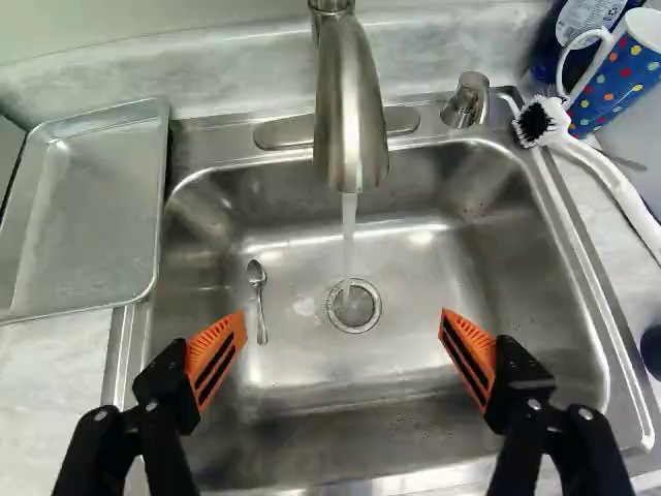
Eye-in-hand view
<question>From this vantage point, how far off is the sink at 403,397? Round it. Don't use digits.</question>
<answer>forty-four centimetres</answer>
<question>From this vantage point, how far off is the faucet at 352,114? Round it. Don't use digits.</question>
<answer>fifteen centimetres</answer>
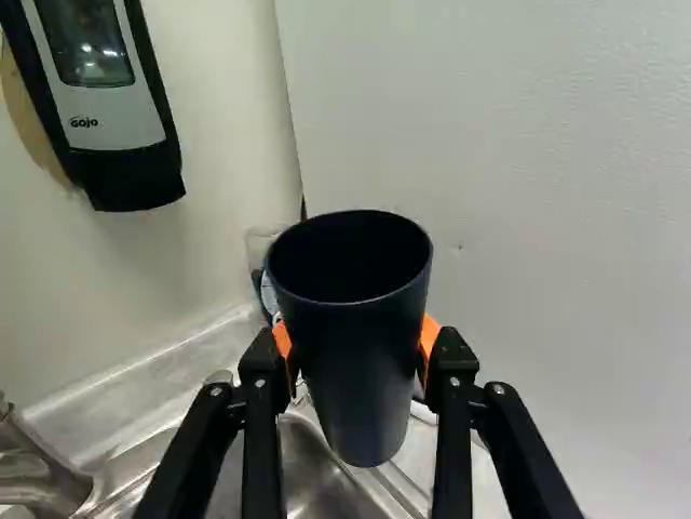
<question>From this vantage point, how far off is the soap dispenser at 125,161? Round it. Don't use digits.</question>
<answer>twenty-five centimetres</answer>
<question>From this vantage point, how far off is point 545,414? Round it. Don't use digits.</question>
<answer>twenty-five centimetres</answer>
